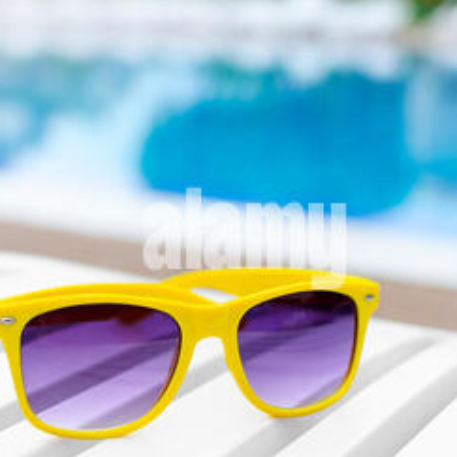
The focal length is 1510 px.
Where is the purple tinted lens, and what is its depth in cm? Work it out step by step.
Pixel: (96, 363)
Edges: (23, 380), (179, 345)
Size in the image = √((179 − 23)² + (380 − 345)²) = 160 px
Real size ≈ 5.5 cm
Depth = focal length × real size / size in the image = 1510 × 5.5 / 160 = 51.9 cm
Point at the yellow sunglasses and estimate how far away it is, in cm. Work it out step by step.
Pixel: (158, 341)
Edges: (12, 360), (365, 326)
Size in the image = √((365 − 12)² + (360 − 326)²) = 355 px
Real size ≈ 12.3 cm
Depth = focal length × real size / size in the image = 1510 × 12.3 / 355 = 52.3 cm
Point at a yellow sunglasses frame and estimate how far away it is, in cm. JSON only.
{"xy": [189, 322], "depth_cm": 52.1}
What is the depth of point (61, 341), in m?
0.510
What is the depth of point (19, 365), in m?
0.504
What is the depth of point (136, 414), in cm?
51.0
